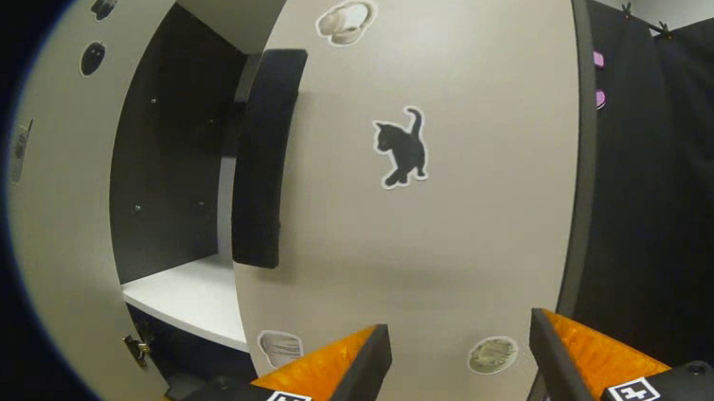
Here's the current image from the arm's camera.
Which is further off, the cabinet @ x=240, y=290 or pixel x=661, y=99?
Pixel x=661, y=99

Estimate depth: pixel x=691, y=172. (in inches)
18.3 inches

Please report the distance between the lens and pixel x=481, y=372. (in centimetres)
20.7 centimetres

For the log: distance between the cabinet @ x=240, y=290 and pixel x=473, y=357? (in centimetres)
19.7 centimetres

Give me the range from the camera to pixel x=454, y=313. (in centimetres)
20.4 centimetres

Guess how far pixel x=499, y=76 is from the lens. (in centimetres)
18.9 centimetres

